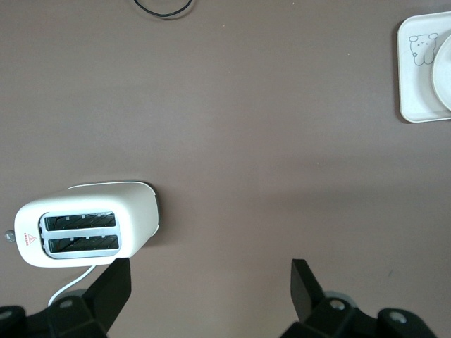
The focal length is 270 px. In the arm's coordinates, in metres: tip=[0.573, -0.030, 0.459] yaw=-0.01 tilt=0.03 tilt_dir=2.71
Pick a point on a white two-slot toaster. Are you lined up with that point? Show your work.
White two-slot toaster: pixel (88, 225)
Where the gripper would land: (229, 184)
Gap right in the image ≈ -0.263 m
Gap up in the image ≈ -0.061 m
Image right, in the arm's axes = (cos(yaw), sin(yaw)) = (cos(-0.01), sin(-0.01)) = (1.000, -0.010)
Image up, in the arm's axes = (-sin(yaw), cos(yaw)) = (0.010, 1.000)
Move = gap right * image right + gap up * image up = -0.263 * (1.000, -0.010) + (-0.061) * (0.010, 1.000) = (-0.264, -0.058) m
Target = tip + move = (0.573, -0.030) + (-0.264, -0.058) = (0.309, -0.088) m
Distance to move = sqrt((-0.264)^2 + (-0.058)^2) = 0.270 m
Lined up (within 0.02 m)? 0.270 >= 0.02, so no
